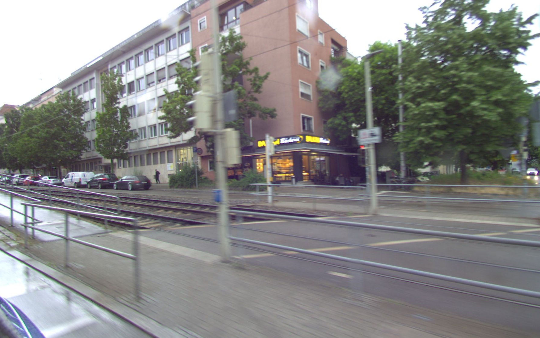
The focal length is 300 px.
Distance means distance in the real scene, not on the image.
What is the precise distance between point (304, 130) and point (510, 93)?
48.9ft

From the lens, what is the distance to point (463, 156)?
802 inches

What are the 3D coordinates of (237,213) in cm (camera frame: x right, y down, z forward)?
(-128, 174, 1196)

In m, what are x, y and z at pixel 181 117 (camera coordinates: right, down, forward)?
(-6.45, -3.62, 21.60)

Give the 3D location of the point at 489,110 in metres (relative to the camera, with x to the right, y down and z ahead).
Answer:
(11.65, -3.04, 16.47)

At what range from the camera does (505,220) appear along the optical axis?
8682mm

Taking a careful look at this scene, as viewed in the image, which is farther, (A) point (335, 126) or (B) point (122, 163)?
(B) point (122, 163)

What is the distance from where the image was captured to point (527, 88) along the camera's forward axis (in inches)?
676

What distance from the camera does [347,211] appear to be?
11.0 meters

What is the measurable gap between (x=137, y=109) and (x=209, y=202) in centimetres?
2839

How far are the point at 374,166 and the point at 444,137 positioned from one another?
1331cm

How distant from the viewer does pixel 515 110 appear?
60.2 feet

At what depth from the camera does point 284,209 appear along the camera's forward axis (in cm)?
1219

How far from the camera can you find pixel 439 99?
19.3 m

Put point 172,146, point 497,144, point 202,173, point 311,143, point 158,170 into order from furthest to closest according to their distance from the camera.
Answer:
point 158,170, point 172,146, point 202,173, point 311,143, point 497,144

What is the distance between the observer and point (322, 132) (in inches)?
1114

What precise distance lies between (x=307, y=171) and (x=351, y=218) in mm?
16780

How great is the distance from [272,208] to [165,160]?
2639cm

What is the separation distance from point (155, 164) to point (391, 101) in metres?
27.4

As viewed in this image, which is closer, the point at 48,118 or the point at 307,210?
the point at 307,210

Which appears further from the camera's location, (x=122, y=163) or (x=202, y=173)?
(x=122, y=163)

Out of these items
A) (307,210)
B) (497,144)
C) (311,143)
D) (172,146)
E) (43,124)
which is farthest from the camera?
(43,124)

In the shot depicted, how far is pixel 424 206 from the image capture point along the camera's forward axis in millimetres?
12741
